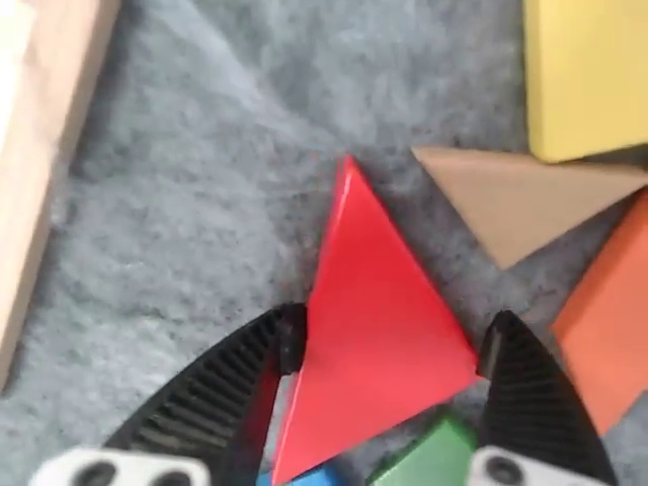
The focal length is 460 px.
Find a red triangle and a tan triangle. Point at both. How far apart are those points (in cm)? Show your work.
Red triangle: at (376, 335), depth: about 11.3 cm
Tan triangle: at (517, 204), depth: about 9.5 cm
Difference across the image: about 4.1 cm
Depth difference = 11.3 - 9.5 = 1.8 cm
Distance = sqrt(difference across the image^2 + depth difference^2) = sqrt(4.1^2 + 1.8^2) = 4.5 cm
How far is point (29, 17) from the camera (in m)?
0.09
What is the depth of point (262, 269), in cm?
11.2
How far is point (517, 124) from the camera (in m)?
0.09
